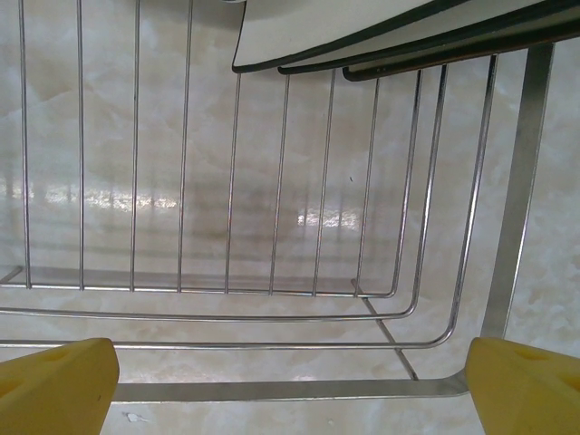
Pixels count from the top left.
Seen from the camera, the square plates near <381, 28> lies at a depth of 5.1 inches.
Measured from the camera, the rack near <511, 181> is 6.7 inches away.
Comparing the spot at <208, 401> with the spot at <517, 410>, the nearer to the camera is the spot at <517, 410>.
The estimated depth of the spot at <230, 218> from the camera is 10.0 inches.
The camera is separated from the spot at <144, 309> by 10.0 inches.
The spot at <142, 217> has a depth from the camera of 9.6 inches.
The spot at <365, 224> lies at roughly 10.6 inches from the camera.
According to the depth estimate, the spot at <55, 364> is 2.9 inches from the camera.
